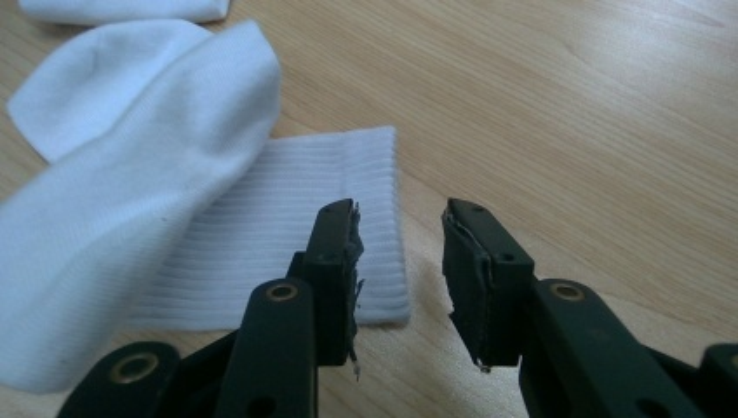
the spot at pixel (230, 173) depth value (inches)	5.0
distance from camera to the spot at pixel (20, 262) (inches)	4.1
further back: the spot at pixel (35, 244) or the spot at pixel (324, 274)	spot at pixel (35, 244)
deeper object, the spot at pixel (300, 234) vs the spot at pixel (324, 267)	spot at pixel (300, 234)
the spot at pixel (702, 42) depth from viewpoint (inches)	6.7
